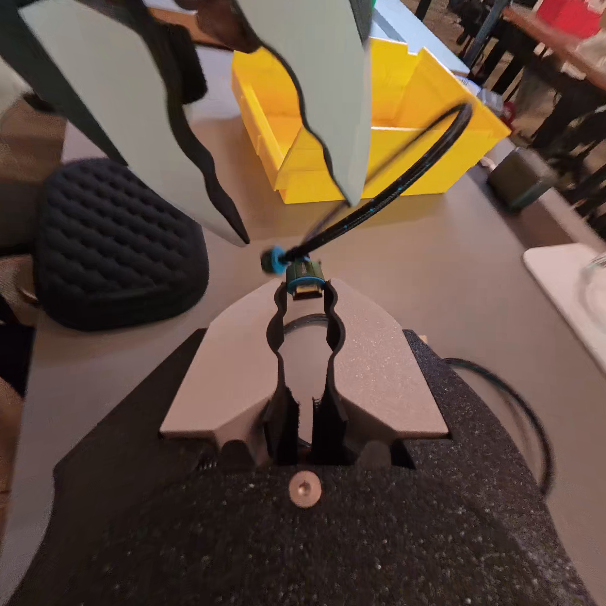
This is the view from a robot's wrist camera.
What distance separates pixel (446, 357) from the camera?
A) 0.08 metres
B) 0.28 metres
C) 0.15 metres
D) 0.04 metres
B) 0.28 metres
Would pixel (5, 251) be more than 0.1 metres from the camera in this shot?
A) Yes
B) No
A) Yes
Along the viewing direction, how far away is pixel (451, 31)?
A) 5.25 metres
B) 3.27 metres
B) 3.27 metres
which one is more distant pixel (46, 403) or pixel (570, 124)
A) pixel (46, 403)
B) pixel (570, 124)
B) pixel (570, 124)
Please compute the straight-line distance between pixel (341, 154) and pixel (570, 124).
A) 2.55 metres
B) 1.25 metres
A) 2.55 metres
